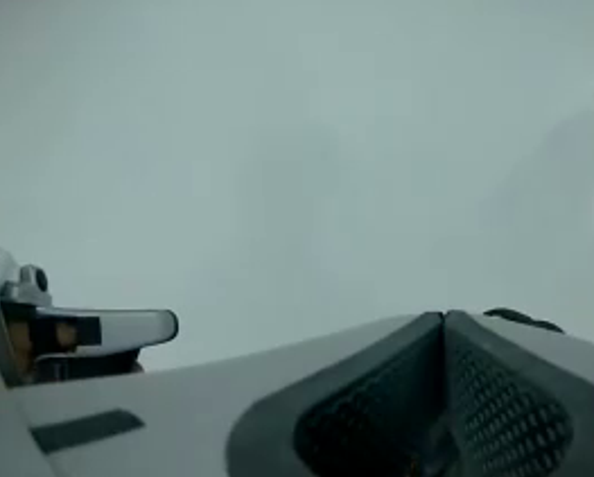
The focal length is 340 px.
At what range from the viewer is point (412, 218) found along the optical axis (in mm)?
943

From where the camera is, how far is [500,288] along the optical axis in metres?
0.898

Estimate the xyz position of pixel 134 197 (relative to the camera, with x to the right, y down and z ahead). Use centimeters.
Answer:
(-52.4, -11.0, 115.1)

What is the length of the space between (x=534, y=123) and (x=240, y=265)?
998 mm

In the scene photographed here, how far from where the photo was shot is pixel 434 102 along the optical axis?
897 mm

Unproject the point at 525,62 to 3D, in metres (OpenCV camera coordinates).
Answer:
(0.693, -0.553, 0.808)

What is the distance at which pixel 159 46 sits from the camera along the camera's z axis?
1.112m

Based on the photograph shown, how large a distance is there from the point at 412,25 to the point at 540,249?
832mm

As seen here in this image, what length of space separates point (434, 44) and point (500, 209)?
567 mm

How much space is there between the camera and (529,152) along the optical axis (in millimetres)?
835

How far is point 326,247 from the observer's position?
3.307 feet

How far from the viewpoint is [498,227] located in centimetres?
88.3

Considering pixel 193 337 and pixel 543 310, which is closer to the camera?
pixel 543 310

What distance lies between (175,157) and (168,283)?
380mm

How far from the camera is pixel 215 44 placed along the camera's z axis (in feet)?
3.474

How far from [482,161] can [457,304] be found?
0.435 metres

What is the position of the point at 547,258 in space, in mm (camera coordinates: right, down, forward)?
(732, 100, 852)

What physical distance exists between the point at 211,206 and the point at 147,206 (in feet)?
0.729

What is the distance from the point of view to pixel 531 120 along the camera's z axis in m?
0.823

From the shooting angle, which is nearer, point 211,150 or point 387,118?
point 387,118

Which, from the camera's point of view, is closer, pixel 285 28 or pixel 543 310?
pixel 543 310
